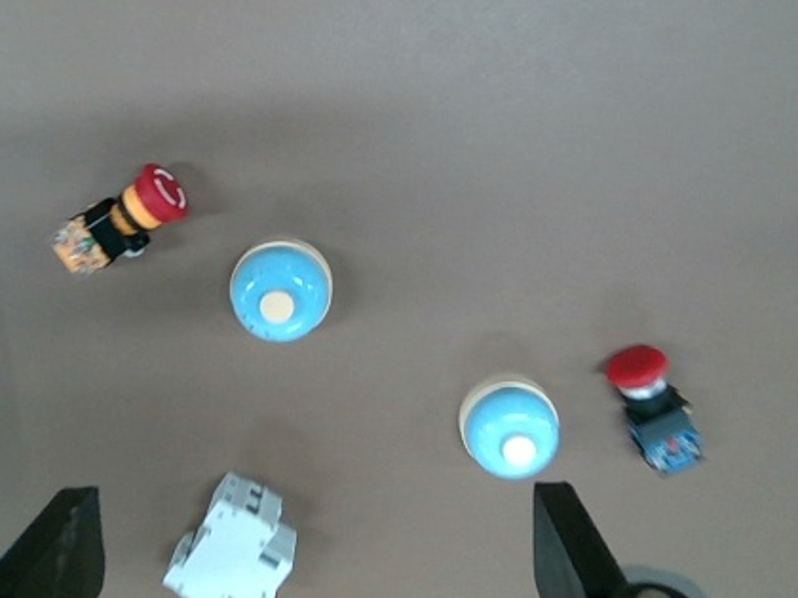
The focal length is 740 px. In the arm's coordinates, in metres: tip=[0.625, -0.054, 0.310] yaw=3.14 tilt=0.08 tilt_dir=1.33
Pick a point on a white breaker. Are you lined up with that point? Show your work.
White breaker: pixel (232, 547)
Going straight down, the gripper lands at: (352, 232)
Error right in the image ≈ -0.081 m
Error up in the image ≈ -0.202 m
Image right, in the arm's axes = (cos(yaw), sin(yaw)) = (cos(3.14), sin(3.14)) = (-1.000, 0.002)
Image up, in the arm's axes = (-sin(yaw), cos(yaw)) = (-0.002, -1.000)
Move = error right · image right + error up · image up = -0.081 · (-1.000, 0.002) + (-0.202) · (-0.002, -1.000) = (0.081, 0.202) m
New position = tip + move = (0.625, -0.054) + (0.081, 0.202) = (0.706, 0.148) m
Length of the move = √(0.081² + 0.202²) = 0.218 m
Lined up (within 0.02 m)? 0.218 ≥ 0.02, so no
